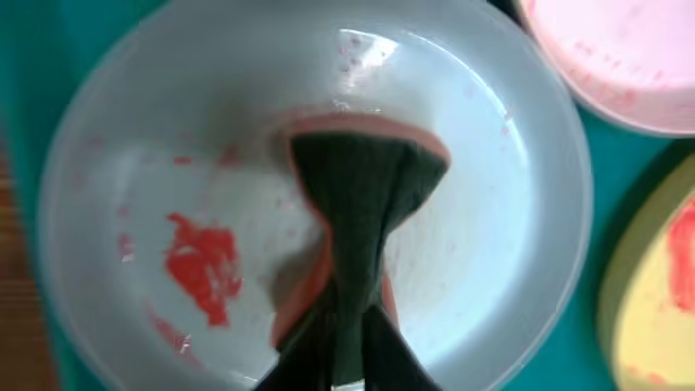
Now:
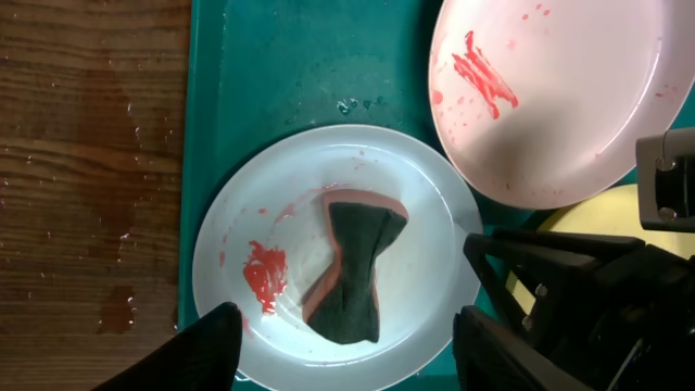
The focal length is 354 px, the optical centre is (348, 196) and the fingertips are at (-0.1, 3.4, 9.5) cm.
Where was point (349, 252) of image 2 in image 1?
[337, 228]
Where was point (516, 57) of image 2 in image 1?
out of view
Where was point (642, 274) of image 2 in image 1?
out of view
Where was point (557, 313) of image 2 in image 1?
out of view
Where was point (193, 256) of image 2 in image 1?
[42, 248]
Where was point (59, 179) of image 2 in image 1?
out of view
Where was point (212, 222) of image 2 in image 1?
[79, 181]
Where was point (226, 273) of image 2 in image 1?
[136, 268]
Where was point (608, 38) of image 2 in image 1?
out of view
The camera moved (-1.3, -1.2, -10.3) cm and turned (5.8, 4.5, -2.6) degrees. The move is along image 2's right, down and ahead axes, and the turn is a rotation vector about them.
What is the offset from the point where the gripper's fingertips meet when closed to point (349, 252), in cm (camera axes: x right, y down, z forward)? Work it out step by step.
Match in image 1: (337, 228)
Lens distortion: small
With the camera's turn undone = (337, 228) rotated by (-5.8, -4.5, 2.6) degrees = (306, 264)
Shift in x = 306 − 349 = -43 px
Pixels from centre = 306 − 348 = -42 px
Depth = (focal length × move right − pixels from centre × move ahead) ÷ shift = (354 × (-1.3) − (-42) × (-10.3)) ÷ (-43) = (-460.2 − 432.6) ÷ (-43) = -892.8 ÷ (-43) = 20.8 cm
Right of the camera = (x − centre x) × depth ÷ focal length = (349 − 348) × 20.8 ÷ 354 = 0.1 cm
Down from the camera = (y − centre y) × depth ÷ focal length = (252 − 196) × 20.8 ÷ 354 = 3.3 cm
Offset = (right, down, depth) − fingertips = (0.1, 3.3, 20.8) − (-0.1, 3.4, 9.5) = (0.2, -0.1, 11.3) cm
Is that point where the fingertips would close? no
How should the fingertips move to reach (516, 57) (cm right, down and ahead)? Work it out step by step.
Match in image 1: out of view, so can't triangulate
Depth ≈ 22.1 cm
Right of the camera ≈ 10.6 cm
Down from the camera ≈ -8.8 cm
Offset = (right, down, depth) − fingertips = (10.6, -8.8, 22.1) − (-0.1, 3.4, 9.5) = (10.7, -12.2, 12.6) cm
Is that point where the fingertips would close? no
